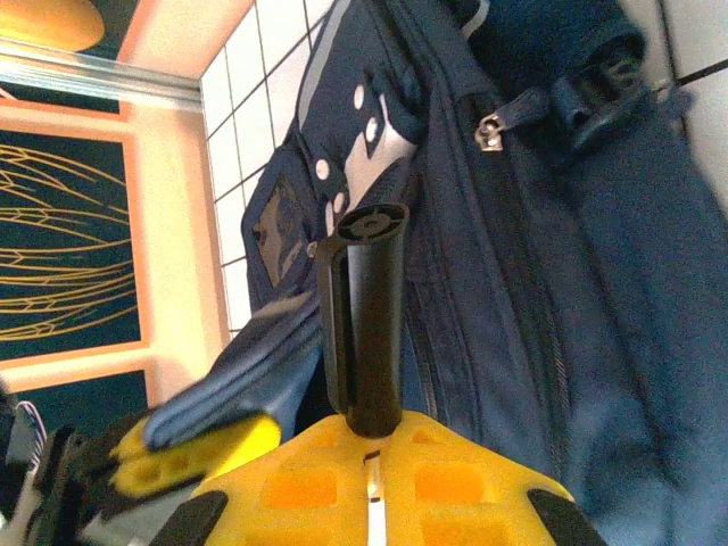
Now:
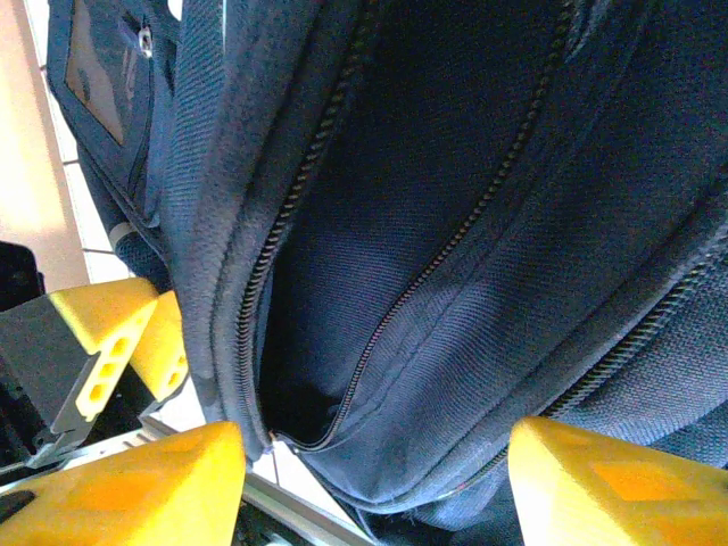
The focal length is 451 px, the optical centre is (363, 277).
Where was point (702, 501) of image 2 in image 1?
on the gripper
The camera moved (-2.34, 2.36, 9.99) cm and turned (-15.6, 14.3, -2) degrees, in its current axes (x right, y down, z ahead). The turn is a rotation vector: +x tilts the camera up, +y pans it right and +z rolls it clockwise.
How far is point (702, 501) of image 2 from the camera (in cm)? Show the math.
Match in image 1: it moves with the camera, so can't triangulate
Estimated depth ≈ 5.9 cm
